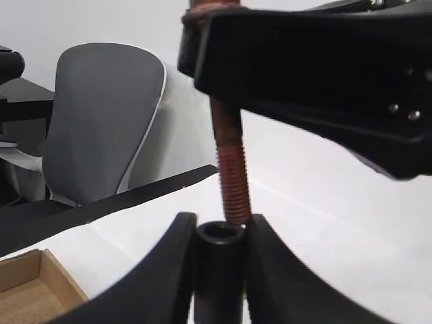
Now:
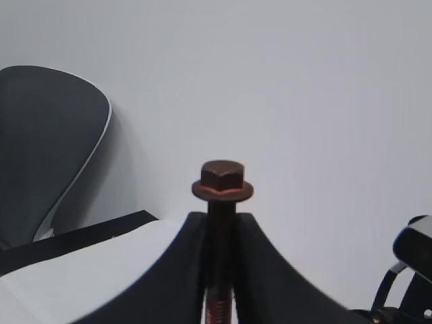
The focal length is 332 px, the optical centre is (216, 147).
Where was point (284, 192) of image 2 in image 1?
hidden
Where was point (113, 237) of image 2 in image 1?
[183, 187]
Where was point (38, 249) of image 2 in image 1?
[118, 200]
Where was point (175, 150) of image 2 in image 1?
hidden
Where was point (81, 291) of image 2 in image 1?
[161, 232]
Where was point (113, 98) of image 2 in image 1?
[165, 60]
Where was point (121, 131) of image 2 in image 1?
[178, 91]
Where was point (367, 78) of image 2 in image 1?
out of view
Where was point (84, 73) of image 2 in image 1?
[135, 41]
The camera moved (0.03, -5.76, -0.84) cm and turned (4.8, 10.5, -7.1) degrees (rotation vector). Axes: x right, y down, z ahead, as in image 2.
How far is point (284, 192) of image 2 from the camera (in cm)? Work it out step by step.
In image 1: hidden, so can't triangulate
Depth ≈ 68.0 cm
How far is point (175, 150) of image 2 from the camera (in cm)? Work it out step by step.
In image 1: hidden, so can't triangulate
Depth ≈ 81.5 cm
